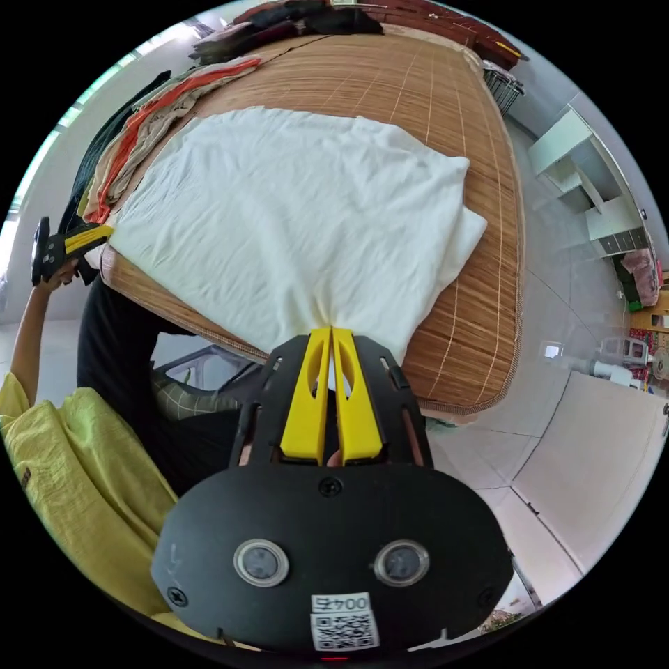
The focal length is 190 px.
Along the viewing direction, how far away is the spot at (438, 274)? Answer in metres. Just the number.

0.167

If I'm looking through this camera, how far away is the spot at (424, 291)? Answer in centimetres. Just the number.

16.0

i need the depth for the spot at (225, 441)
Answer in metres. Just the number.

0.227

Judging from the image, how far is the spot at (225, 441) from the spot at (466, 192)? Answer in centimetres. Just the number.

50.2

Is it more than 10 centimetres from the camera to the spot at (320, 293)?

Yes

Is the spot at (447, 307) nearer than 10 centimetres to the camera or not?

No

